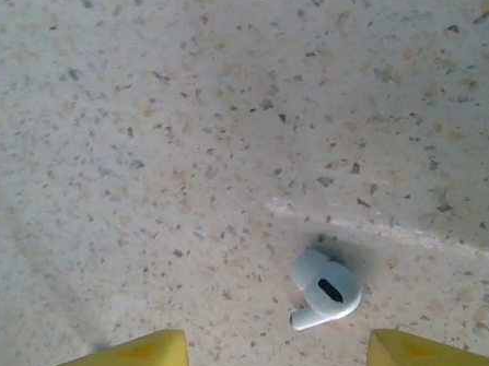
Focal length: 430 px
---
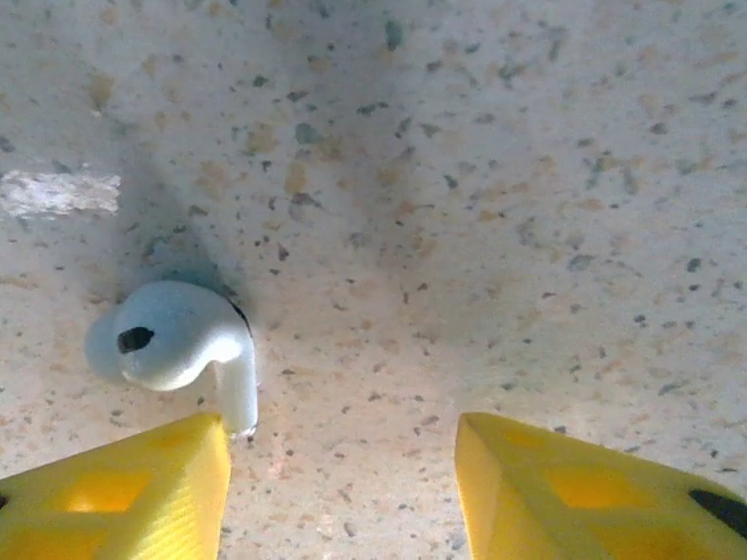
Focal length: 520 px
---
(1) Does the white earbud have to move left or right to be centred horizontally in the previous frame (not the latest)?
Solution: left
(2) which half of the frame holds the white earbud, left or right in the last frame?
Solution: left
